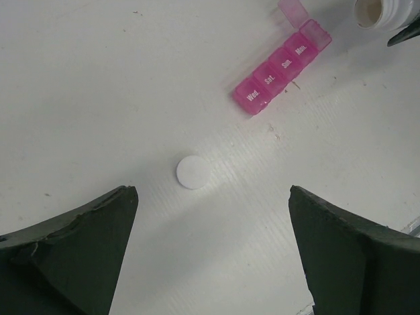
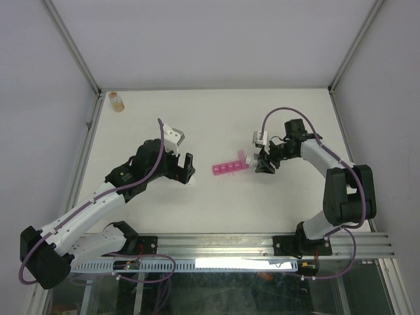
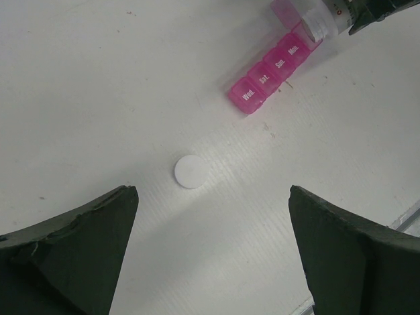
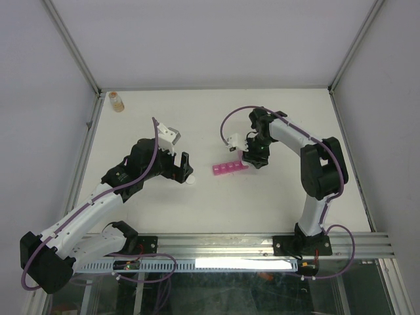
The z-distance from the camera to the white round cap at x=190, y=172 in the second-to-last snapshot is thirty-one centimetres.
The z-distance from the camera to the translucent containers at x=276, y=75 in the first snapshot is thirty-one centimetres.
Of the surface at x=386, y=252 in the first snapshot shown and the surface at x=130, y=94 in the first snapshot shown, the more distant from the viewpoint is the surface at x=130, y=94 in the first snapshot shown.
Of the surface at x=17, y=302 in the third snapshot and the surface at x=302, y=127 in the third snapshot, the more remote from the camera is the surface at x=302, y=127 in the third snapshot.
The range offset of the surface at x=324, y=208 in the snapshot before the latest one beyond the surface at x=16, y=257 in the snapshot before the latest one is four centimetres.
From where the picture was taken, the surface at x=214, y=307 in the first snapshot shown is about twenty-nine centimetres away.
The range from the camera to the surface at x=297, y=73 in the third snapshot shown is thirty-five centimetres.
